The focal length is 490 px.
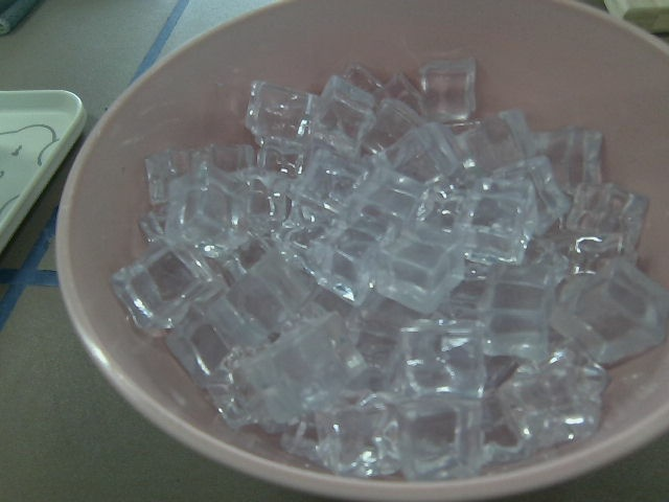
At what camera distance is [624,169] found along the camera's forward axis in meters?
0.181

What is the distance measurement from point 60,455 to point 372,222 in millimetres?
159

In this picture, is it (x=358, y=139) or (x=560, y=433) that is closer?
(x=560, y=433)

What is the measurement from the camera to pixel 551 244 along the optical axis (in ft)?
0.580

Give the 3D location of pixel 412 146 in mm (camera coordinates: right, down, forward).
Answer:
(32, -45, 202)

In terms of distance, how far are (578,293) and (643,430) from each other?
69 mm

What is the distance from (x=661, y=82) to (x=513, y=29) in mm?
63

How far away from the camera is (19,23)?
0.435 meters

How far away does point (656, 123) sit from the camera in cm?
16.7

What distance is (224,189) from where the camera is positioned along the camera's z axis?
0.177 metres

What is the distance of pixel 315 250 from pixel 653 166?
12.3 cm

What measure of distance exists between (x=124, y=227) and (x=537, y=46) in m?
0.175

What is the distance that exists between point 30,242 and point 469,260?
9.43 inches

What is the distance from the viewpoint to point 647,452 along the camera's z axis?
177 mm

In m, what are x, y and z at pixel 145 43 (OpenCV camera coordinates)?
(-0.152, -0.169, 0.389)

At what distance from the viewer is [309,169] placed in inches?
7.80

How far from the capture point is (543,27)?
0.633 feet

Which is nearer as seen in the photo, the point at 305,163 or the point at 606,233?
the point at 606,233

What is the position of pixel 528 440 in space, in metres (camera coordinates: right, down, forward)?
(0.052, 0.050, 0.130)

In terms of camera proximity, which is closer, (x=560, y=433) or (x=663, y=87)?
(x=560, y=433)

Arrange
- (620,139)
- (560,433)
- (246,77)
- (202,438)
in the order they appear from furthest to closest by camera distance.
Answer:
1. (246,77)
2. (620,139)
3. (560,433)
4. (202,438)

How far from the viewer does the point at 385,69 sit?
0.225 meters

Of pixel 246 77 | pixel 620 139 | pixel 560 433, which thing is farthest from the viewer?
pixel 246 77
